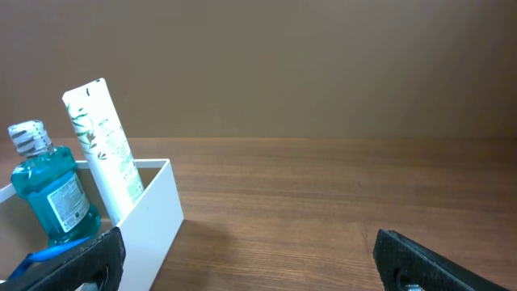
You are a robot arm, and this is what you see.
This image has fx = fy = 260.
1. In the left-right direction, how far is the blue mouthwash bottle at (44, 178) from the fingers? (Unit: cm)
Left 23.9 centimetres.
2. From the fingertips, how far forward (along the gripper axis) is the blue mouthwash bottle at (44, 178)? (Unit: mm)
Around 175 millimetres.
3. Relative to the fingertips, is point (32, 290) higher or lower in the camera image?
Lower.
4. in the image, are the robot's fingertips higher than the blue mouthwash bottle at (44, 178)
No.
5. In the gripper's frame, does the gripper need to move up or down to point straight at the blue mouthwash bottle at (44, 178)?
Down.
